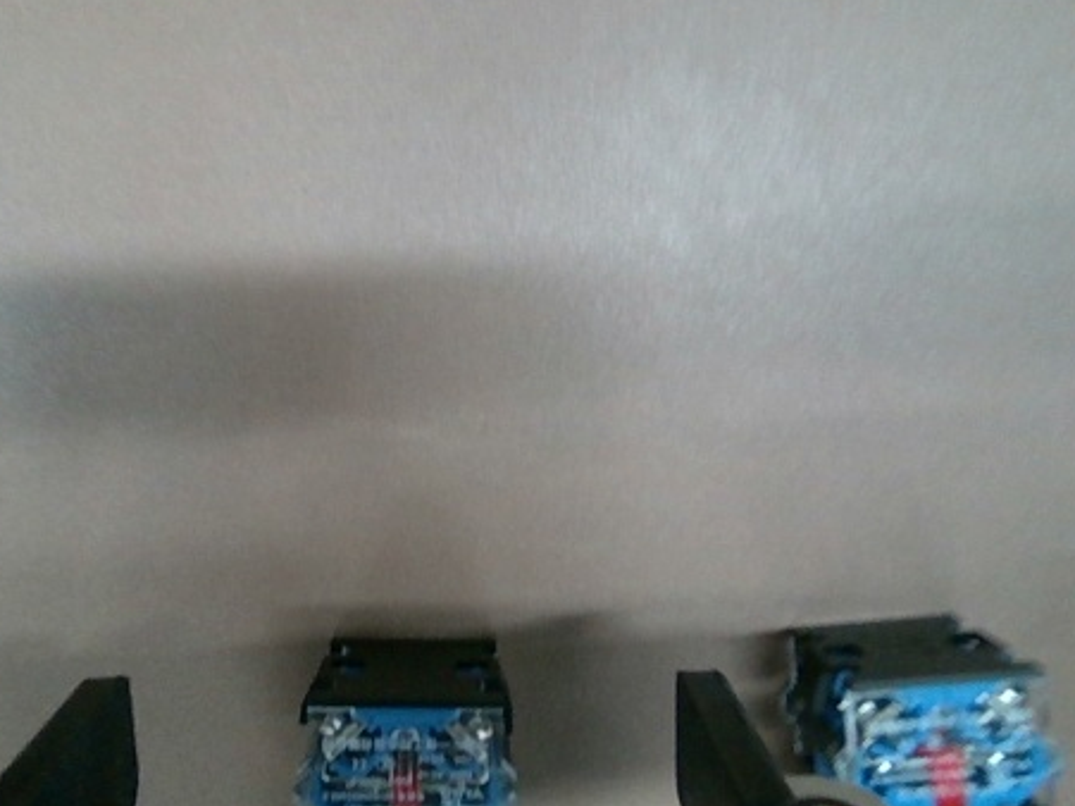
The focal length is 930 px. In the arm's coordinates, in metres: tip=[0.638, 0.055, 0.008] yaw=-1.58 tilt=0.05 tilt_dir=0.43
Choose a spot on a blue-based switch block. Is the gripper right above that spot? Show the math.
Blue-based switch block: pixel (404, 759)
Going straight down, the gripper lands at: (405, 690)
Offset right in the image ≈ 0.001 m
Offset up in the image ≈ -0.005 m
Image right, in the arm's axes = (cos(yaw), sin(yaw)) = (cos(-1.58), sin(-1.58)) = (-0.009, -1.000)
Image up, in the arm's axes = (-sin(yaw), cos(yaw)) = (1.000, -0.009)
Move = offset right × image right + offset up × image up = 0.001 × (-0.009, -1.000) + (-0.005) × (1.000, -0.009) = (-0.005, -0.001) m
Goal = tip + move = (0.638, 0.055) + (-0.005, -0.001) = (0.633, 0.054) m
Distance to move = √((-0.005)² + (-0.001)²) = 0.005 m
Lined up (within 0.02 m)? 0.005 < 0.02, so yes
